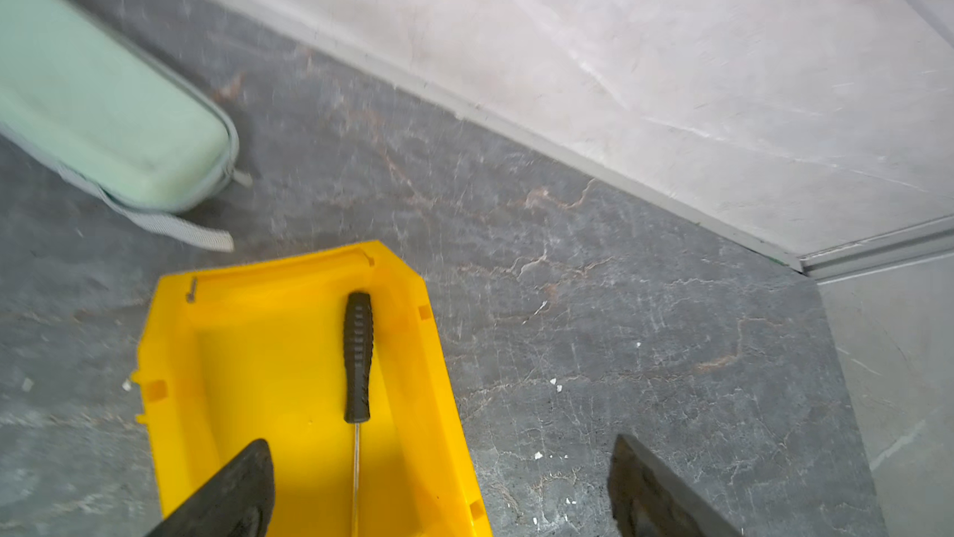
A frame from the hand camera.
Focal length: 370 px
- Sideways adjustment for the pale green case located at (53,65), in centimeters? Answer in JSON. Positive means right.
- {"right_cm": -20.3}
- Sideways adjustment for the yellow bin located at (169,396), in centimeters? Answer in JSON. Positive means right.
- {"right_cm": -10.4}
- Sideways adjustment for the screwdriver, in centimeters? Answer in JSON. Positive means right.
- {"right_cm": -5.1}
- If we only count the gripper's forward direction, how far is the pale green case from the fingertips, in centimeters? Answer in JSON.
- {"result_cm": 15.9}
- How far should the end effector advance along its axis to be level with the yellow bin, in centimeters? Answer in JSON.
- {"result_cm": 4.5}
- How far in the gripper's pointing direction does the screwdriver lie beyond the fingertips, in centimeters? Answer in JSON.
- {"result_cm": 12.2}
